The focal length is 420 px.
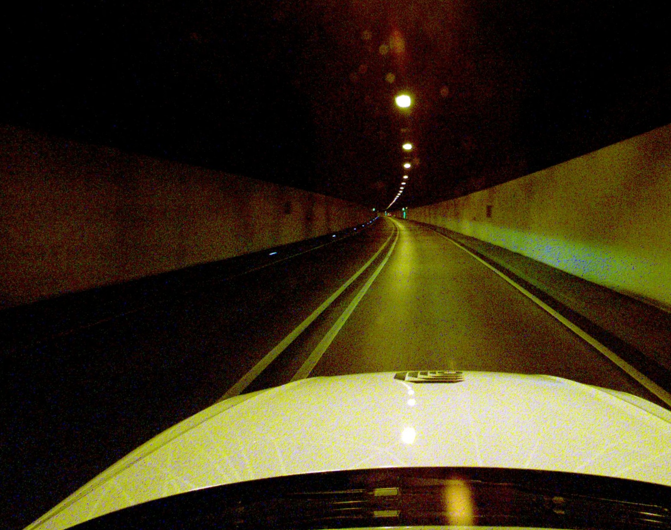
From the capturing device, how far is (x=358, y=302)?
7.34m

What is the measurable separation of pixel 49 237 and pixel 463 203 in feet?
78.7

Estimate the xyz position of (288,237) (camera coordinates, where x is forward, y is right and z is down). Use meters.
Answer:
(21.01, -2.07, -1.31)

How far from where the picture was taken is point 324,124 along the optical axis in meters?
15.8

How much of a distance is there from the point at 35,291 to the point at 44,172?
1.88 m

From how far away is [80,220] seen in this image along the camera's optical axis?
8.65 metres

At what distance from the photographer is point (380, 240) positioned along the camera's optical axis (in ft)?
79.2

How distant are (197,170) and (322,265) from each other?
4.29 m

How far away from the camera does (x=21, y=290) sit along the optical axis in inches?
305

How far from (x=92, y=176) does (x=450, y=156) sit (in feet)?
62.6

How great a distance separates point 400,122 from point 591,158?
8349 mm

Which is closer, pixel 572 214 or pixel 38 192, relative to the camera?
pixel 38 192

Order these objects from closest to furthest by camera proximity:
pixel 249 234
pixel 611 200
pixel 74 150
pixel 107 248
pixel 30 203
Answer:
pixel 611 200 → pixel 30 203 → pixel 74 150 → pixel 107 248 → pixel 249 234

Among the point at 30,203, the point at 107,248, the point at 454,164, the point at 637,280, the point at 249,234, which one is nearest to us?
the point at 637,280

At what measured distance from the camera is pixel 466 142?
60.4ft

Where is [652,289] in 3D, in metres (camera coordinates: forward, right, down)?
(5.41, 4.61, 0.41)

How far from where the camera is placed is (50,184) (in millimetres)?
7950

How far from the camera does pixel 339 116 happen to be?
47.1 ft

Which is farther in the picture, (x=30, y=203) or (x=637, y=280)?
(x=30, y=203)

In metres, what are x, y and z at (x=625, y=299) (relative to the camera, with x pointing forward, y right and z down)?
(6.01, 4.61, 0.59)

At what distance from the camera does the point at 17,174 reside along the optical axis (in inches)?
290

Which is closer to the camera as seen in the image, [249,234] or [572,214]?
[572,214]

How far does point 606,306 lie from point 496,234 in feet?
39.6
